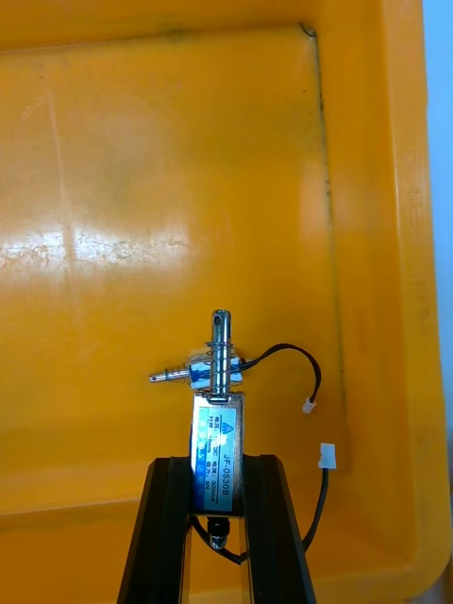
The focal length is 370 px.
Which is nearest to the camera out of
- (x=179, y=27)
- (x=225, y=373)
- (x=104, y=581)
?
(x=225, y=373)

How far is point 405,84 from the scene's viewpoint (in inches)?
5.83

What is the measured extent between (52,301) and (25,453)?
3.69 inches

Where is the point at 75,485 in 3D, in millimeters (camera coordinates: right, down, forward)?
(-86, 117, 223)

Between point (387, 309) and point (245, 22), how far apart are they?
171 mm

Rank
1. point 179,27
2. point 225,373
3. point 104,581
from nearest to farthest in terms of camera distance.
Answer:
point 225,373 < point 104,581 < point 179,27

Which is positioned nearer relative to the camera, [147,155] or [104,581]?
[104,581]

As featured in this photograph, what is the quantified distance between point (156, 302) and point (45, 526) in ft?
0.47

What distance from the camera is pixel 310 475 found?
0.745 ft

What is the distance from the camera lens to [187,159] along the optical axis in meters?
0.21

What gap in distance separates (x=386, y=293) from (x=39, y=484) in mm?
224

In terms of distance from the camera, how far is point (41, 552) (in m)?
0.20

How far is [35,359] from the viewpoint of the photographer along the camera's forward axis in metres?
0.22

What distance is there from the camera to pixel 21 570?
0.19 m

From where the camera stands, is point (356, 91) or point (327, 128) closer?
point (356, 91)

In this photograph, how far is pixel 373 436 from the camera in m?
0.20

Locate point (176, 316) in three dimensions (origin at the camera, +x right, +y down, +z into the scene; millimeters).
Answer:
(-24, 14, 218)

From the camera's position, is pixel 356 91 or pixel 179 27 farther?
pixel 179 27

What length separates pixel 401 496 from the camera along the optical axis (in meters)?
0.17

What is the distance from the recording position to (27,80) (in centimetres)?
20.5

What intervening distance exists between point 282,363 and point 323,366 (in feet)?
0.08

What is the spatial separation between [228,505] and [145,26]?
8.95 inches

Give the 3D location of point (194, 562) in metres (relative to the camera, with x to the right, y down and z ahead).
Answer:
(-0.011, 0.131, 0.178)
